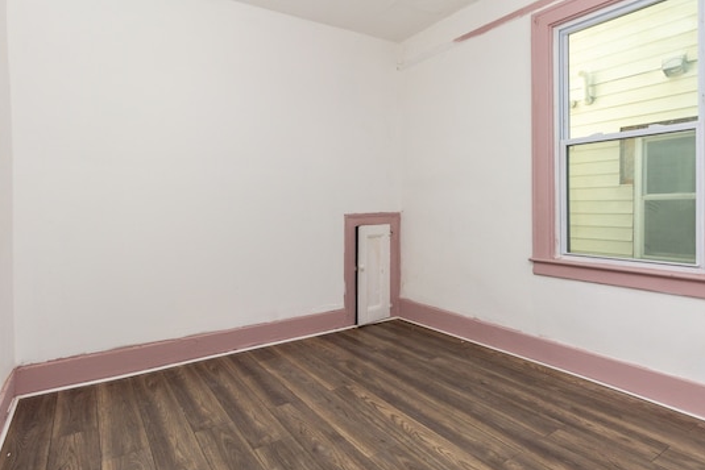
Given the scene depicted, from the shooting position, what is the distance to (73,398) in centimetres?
236

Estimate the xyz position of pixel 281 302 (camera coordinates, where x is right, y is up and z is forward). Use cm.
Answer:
(-58, -55, 330)

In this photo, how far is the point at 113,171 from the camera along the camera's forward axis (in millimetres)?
2594

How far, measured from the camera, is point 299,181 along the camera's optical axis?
3.33 meters

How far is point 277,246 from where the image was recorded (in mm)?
3257

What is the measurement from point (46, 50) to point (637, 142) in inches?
140

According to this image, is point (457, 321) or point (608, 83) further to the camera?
point (457, 321)

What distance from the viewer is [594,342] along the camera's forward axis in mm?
2471

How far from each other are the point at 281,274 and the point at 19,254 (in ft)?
5.50

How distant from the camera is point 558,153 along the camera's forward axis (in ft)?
8.56

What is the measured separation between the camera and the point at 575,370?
255 centimetres

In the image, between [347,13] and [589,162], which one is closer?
[589,162]

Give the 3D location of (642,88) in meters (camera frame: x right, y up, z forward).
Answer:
(1.71, 0.87, 2.30)

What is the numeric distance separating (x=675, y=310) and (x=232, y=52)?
330 centimetres

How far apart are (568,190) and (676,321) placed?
0.96m

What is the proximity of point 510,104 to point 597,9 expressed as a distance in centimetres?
73

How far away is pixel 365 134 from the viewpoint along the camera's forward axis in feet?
12.1

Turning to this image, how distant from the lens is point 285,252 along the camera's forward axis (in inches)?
130

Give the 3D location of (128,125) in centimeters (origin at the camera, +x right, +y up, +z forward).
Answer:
(-149, 73, 262)

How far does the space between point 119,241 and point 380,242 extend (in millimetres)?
2150

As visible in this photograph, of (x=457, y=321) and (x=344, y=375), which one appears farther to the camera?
(x=457, y=321)

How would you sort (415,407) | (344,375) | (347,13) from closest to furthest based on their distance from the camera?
(415,407)
(344,375)
(347,13)

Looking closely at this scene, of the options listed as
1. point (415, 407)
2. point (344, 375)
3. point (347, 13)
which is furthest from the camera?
point (347, 13)
